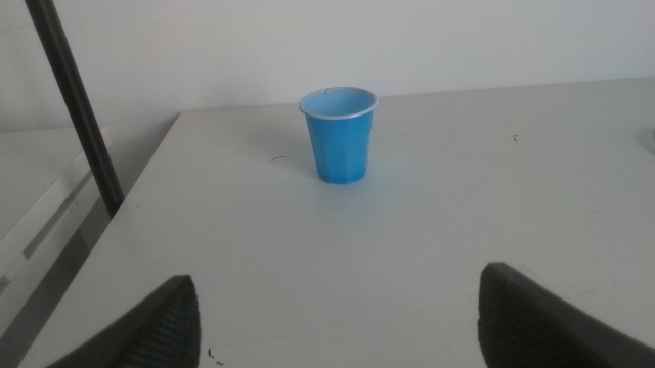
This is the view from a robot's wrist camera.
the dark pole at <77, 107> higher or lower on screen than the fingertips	higher
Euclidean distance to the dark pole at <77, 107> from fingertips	0.38 meters
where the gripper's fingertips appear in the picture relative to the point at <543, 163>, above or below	below
